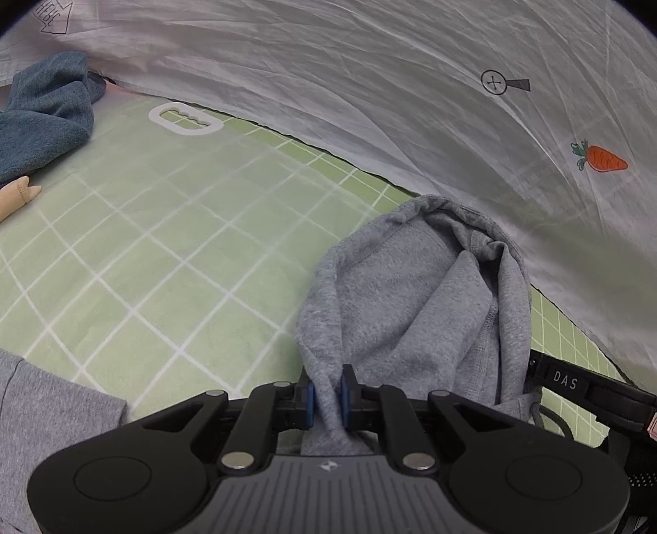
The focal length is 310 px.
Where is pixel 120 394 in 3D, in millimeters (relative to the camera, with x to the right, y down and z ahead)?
(-107, 50, 127)

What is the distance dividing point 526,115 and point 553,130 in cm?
3.4

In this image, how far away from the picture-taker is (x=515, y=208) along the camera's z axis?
0.961ft

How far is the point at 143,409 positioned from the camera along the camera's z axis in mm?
128

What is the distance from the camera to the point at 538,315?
11.35 inches

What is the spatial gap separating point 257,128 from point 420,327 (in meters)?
0.269

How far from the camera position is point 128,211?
18.4cm

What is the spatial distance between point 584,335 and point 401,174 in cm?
33.6

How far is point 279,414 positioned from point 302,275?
4.89 inches

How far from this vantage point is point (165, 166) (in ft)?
0.719

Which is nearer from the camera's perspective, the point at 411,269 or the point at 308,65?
the point at 411,269

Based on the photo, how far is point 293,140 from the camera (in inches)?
11.72

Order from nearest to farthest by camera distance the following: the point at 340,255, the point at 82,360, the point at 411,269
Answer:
the point at 82,360 < the point at 340,255 < the point at 411,269

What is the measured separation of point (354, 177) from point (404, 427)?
0.887 ft

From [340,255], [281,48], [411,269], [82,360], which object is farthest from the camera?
[281,48]

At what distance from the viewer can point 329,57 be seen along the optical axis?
0.256 meters

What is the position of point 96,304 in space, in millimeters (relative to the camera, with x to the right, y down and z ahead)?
(-138, 3, 144)

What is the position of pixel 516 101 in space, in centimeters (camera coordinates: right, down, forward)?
(18.9, -19.9, 21.7)

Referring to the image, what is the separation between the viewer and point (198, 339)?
15.9 centimetres

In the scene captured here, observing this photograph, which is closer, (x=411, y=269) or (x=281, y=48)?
(x=411, y=269)

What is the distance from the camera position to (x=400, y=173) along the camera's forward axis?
31.3cm

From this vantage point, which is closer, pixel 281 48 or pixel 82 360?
pixel 82 360

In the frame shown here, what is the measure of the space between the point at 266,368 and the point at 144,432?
102 millimetres
